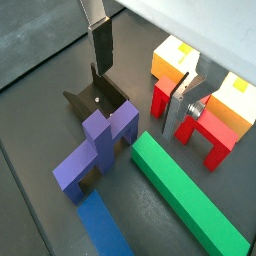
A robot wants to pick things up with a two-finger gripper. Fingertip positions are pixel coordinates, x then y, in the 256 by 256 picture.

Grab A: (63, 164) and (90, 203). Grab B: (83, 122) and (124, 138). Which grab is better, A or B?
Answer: B

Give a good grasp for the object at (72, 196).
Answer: [[82, 120], [118, 157]]

